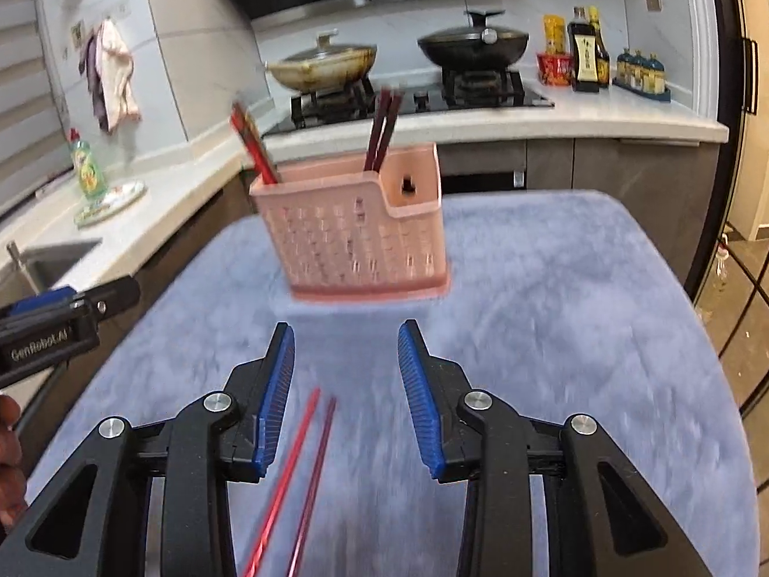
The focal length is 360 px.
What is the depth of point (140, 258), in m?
0.526
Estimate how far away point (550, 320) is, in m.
0.298
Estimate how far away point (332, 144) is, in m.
0.781
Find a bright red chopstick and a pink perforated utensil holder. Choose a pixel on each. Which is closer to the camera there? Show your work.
Bright red chopstick: at (279, 493), depth ≈ 21.8 cm
Pink perforated utensil holder: at (354, 235), depth ≈ 34.9 cm
Compare the depths: 21.8 < 34.9
Answer: bright red chopstick
